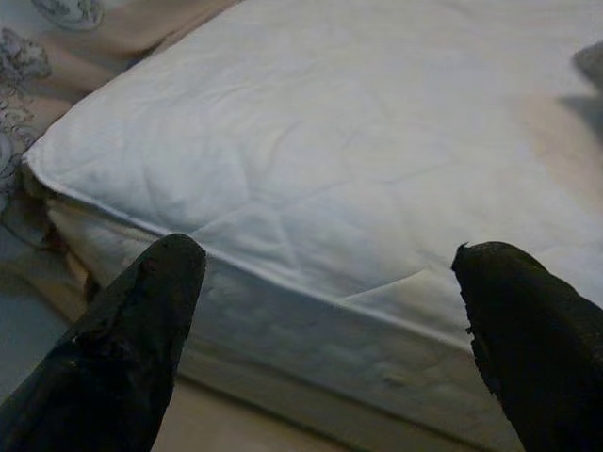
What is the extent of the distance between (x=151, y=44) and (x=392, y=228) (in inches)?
21.70

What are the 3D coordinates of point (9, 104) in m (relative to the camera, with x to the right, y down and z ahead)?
(-0.370, -0.152, 0.480)

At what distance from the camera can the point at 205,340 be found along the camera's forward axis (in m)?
0.569

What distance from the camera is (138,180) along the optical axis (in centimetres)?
42.8

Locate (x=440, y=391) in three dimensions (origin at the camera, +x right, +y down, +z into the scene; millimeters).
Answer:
(153, 184, 416)

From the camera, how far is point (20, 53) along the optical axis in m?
0.491

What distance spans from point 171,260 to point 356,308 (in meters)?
0.296

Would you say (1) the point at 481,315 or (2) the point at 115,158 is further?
(2) the point at 115,158

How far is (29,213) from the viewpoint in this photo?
1.752 feet

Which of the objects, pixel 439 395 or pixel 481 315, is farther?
pixel 439 395

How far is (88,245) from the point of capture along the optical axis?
1.725 ft

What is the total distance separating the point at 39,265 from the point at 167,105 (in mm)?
329

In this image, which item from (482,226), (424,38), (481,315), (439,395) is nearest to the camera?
(481,315)

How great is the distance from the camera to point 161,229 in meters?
0.425

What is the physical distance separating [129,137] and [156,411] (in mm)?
455

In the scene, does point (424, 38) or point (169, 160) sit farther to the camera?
point (424, 38)

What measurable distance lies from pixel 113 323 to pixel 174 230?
372 mm

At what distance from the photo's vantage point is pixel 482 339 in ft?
0.290

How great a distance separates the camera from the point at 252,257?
391 millimetres

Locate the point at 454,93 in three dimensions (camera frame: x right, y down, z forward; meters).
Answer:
(0.195, -0.166, 0.482)

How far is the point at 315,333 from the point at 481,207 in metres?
0.220

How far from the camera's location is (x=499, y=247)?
9.1 centimetres

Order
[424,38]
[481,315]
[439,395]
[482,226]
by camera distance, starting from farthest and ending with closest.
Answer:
[424,38] → [439,395] → [482,226] → [481,315]
